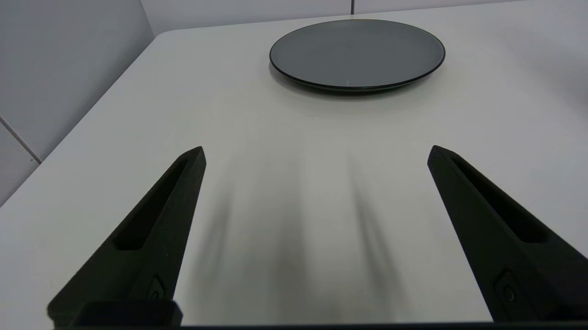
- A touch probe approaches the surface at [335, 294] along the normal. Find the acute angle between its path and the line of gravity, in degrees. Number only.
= 0
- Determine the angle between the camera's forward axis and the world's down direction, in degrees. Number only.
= 48
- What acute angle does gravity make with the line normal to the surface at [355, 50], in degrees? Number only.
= 2
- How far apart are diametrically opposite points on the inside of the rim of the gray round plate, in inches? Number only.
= 8
